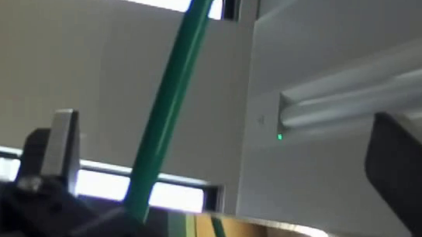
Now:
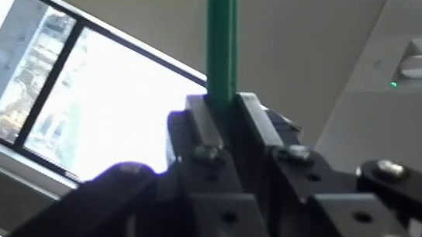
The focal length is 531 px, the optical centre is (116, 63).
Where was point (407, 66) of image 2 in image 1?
[287, 117]
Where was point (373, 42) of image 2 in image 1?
[254, 99]
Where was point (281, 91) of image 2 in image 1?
[196, 157]
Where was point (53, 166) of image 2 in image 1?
out of view
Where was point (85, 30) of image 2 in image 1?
out of view
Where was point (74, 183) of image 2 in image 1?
out of view
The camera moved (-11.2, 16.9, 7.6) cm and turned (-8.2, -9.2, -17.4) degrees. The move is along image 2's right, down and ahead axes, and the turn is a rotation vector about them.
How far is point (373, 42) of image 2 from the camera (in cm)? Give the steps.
Match in image 1: (254, 99)
Lens distortion: small
With the camera's turn undone = (254, 99) rotated by (8.2, 9.2, 17.4) degrees = (341, 79)
Disparity in y = 79 - 42 = 37 px
Pixels from centre = 79 - 63 = 16 px
Depth = (focal length * move down - pixels from centre * move ahead) / disparity = (531 * 16.9 - 16 * 7.6) / 37 = (8973.9 - 121.6) / 37 = 8852.3 / 37 = 239.3 cm
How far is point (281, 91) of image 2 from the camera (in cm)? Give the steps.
Match in image 1: (196, 157)
Lens distortion: small
With the camera's turn undone = (196, 157) rotated by (8.2, 9.2, 17.4) degrees = (261, 116)
Disparity in y = 116 - 91 = 25 px
Pixels from centre = 116 - 63 = 53 px
Depth = (focal length * move down - pixels from centre * move ahead) / disparity = (531 * 16.9 - 53 * 7.6) / 25 = (8973.9 - 402.8) / 25 = 8571.1 / 25 = 342.8 cm
